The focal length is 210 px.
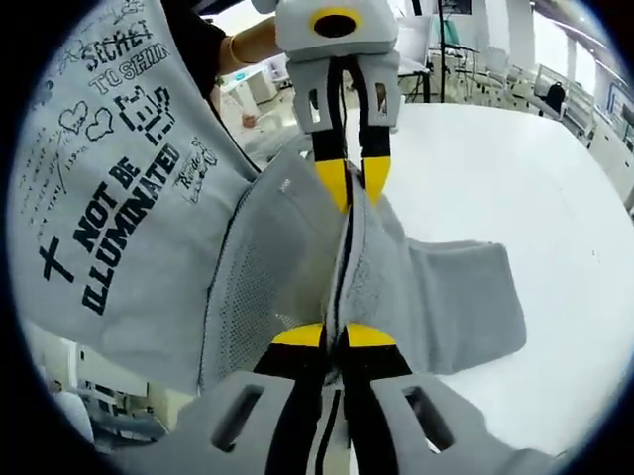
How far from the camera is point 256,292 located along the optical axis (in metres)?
0.23

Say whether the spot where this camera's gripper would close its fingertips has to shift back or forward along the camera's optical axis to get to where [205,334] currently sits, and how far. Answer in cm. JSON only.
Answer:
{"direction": "forward", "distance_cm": 2.2}

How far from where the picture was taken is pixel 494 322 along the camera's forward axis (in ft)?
0.67

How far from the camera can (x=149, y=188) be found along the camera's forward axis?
11.3 cm

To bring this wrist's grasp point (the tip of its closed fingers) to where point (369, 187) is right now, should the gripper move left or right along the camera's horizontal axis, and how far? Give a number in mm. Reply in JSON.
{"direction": "right", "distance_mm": 19}

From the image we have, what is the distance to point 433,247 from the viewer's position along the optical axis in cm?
29.4

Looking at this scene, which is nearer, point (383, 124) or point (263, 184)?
point (383, 124)

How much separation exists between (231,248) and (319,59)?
20.0 centimetres

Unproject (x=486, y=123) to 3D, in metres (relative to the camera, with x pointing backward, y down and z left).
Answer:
(-0.486, -0.366, -0.540)

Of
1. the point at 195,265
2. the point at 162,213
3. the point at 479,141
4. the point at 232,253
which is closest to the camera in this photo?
the point at 162,213

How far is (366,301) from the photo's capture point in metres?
0.13

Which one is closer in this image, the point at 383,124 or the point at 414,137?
the point at 383,124

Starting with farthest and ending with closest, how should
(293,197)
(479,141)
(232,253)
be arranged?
(479,141)
(293,197)
(232,253)

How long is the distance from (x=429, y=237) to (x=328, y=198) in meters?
0.19

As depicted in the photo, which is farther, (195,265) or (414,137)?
(414,137)

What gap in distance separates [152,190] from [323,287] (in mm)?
251

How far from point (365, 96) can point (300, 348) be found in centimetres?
16.2

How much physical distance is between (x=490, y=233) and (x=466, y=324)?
0.583 feet

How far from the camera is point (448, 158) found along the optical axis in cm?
41.9

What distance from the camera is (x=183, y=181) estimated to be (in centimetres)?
15.0

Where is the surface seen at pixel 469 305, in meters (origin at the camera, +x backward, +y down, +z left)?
(-0.227, 0.102, -0.194)

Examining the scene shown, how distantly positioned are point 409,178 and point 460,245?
186 millimetres

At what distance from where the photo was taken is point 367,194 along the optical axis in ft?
0.51

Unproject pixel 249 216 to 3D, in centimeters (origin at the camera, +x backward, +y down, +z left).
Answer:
(-24.3, -1.8, 9.5)

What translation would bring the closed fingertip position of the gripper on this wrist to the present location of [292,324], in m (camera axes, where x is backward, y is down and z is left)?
(-0.121, 0.064, 0.056)

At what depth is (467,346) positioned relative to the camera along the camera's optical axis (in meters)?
0.20

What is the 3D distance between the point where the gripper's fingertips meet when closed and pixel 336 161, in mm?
108
